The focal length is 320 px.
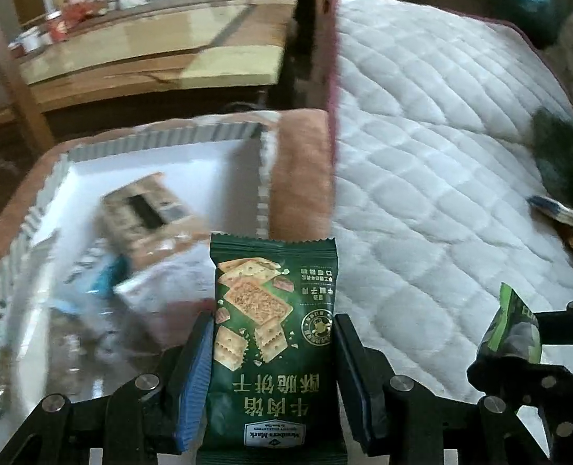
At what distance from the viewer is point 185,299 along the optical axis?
157 mm

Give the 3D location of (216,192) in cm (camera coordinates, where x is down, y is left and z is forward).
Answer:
(-3.5, 6.1, 27.8)

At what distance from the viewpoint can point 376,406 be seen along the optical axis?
0.071 m

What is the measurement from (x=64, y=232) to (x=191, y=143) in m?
0.153

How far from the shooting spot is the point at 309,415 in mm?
98

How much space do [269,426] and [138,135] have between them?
0.287 metres

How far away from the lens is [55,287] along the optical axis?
17.7cm

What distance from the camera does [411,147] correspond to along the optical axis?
0.389 meters

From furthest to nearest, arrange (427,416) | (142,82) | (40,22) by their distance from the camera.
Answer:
(40,22)
(142,82)
(427,416)

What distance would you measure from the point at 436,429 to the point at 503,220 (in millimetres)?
334

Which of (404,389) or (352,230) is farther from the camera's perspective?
(352,230)

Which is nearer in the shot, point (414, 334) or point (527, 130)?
point (414, 334)

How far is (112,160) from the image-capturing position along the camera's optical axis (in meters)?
0.299

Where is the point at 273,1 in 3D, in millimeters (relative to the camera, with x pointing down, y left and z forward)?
(-862, 38, 981)

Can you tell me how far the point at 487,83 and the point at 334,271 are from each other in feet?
1.711

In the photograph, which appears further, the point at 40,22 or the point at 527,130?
the point at 40,22

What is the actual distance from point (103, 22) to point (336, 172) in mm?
1680

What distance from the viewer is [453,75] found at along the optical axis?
1.435 ft

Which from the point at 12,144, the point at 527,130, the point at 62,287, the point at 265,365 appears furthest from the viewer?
the point at 12,144

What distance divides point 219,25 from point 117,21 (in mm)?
739

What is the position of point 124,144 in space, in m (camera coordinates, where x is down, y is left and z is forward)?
(-0.091, 0.163, 0.291)

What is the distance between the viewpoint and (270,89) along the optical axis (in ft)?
1.844

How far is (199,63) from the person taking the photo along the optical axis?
52.8cm
